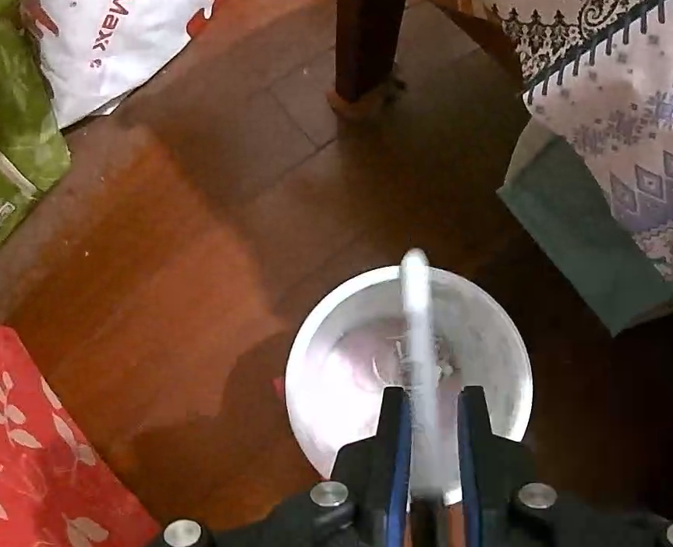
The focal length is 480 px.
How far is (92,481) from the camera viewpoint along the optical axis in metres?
0.45

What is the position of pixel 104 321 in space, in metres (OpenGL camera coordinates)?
(-0.293, -0.056, -0.546)

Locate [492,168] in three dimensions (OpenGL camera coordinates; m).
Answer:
(0.198, 0.138, -0.585)

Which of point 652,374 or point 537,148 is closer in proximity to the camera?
point 537,148

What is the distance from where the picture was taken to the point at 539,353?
1.745ft

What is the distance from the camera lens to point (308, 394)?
367 mm

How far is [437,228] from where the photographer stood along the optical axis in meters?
0.57

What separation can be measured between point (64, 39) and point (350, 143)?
0.42 meters

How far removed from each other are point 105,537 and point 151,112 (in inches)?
20.44

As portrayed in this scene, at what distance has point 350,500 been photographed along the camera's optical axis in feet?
0.25

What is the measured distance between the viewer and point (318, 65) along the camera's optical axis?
619mm

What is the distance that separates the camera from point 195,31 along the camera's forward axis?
2.057ft

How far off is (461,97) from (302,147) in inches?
8.93

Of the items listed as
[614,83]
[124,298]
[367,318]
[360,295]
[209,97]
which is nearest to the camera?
[614,83]

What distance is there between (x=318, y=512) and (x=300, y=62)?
64.0 cm

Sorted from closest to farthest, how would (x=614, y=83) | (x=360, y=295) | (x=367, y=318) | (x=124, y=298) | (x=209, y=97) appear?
1. (x=614, y=83)
2. (x=360, y=295)
3. (x=367, y=318)
4. (x=124, y=298)
5. (x=209, y=97)

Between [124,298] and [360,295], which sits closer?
[360,295]

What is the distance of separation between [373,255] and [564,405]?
0.30m

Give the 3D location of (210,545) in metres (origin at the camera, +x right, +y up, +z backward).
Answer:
(-0.023, -0.045, -0.070)

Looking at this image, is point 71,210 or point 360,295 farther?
point 71,210

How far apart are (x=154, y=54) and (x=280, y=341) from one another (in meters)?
0.43

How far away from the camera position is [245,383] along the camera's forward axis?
530 millimetres

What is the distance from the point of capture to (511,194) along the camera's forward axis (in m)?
0.56
